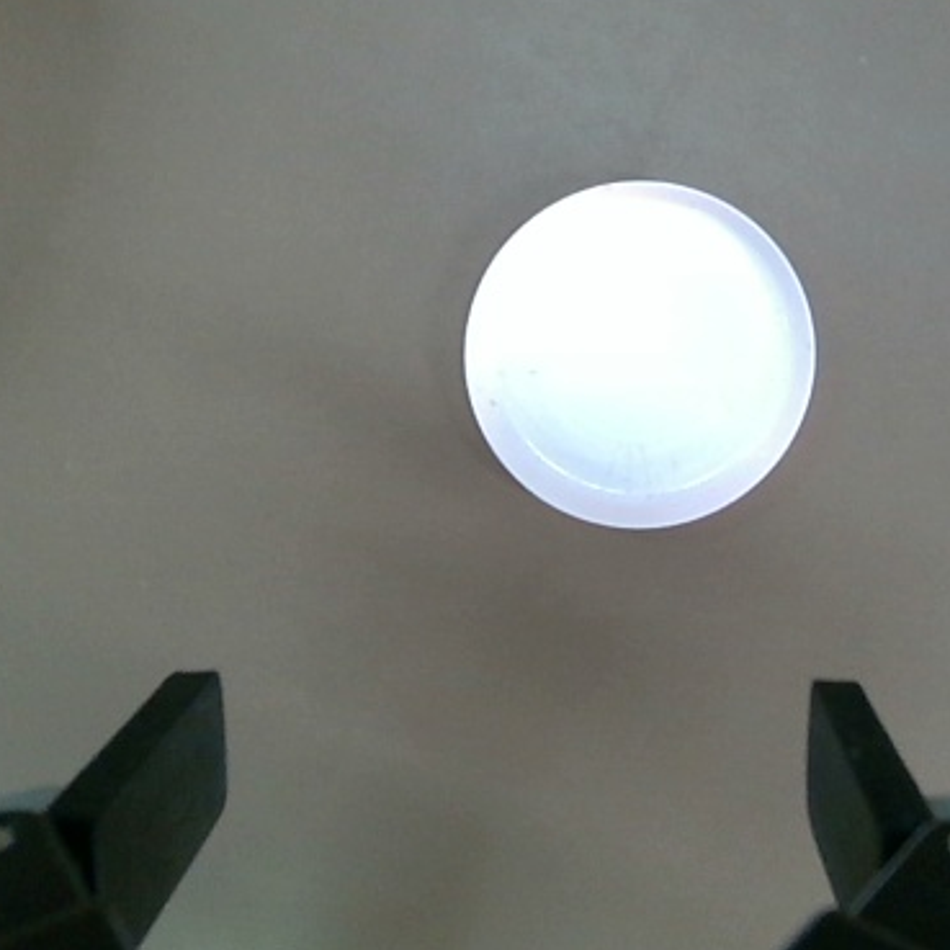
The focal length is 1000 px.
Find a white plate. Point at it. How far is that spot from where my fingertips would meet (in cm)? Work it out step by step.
Where the fingertips would meet: at (525, 704), depth ≈ 16.4 cm
White plate: at (639, 335), depth ≈ 53.9 cm
Forward = object depth - fingertip depth = 53.9 - 16.4 = 37.5 cm
Right of the fingertips ≈ 3.7 cm
Down from the fingertips ≈ -6.3 cm
Distance = √(forward² + right² + down²) = √(37.5² + 3.7² + (-6.3)²) = 38.2 cm
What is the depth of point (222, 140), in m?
0.537
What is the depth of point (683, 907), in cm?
57.9
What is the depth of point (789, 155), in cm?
53.1
